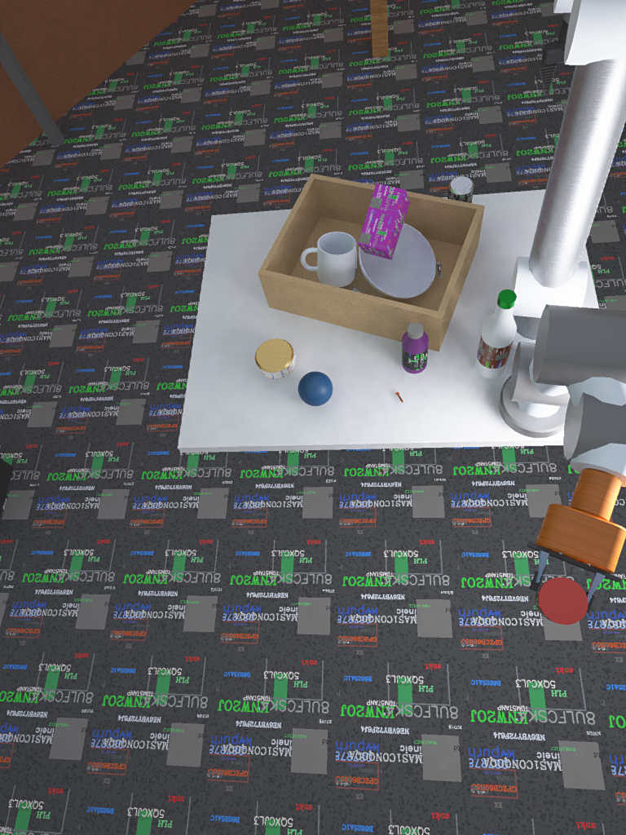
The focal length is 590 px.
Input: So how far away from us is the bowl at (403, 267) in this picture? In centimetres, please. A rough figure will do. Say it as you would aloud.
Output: One hundred thirty-three centimetres.
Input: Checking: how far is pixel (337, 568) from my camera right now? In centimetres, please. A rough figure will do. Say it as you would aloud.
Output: One hundred ninety-five centimetres.
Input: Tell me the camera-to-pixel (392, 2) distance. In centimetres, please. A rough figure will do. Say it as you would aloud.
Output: Three hundred twenty-seven centimetres.
